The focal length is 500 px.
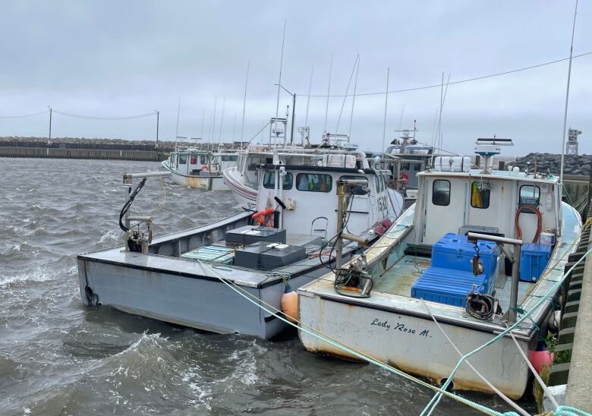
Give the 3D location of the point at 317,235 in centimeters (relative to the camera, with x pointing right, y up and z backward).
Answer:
(44, -56, -1011)

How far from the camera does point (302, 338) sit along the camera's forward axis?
612 centimetres

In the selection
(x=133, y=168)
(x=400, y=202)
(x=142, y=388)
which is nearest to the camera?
(x=142, y=388)

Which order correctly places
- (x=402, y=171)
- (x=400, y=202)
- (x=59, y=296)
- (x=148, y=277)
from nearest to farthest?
(x=148, y=277), (x=59, y=296), (x=400, y=202), (x=402, y=171)

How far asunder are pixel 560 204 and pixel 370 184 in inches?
138

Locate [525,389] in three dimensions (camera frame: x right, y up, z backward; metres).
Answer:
(2.30, -1.82, -5.02)

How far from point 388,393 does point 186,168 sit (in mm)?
32178

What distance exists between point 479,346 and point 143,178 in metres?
5.33

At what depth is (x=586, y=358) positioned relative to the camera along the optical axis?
339 centimetres

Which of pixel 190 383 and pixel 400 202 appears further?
pixel 400 202

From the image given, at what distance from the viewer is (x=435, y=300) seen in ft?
19.7

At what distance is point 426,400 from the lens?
534cm

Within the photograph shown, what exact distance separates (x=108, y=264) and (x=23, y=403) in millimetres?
2376

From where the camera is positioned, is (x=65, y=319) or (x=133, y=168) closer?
(x=65, y=319)

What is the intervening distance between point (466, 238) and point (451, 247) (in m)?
0.57

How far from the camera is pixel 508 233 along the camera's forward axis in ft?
27.9

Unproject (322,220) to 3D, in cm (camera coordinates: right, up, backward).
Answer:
(56, -26, -1038)

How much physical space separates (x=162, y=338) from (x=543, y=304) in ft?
15.6

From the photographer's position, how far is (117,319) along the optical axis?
7.40m

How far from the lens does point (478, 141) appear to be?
8461mm

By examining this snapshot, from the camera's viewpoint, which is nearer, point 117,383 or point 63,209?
point 117,383

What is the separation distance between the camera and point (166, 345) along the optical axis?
6590 mm

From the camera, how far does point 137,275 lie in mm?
7020
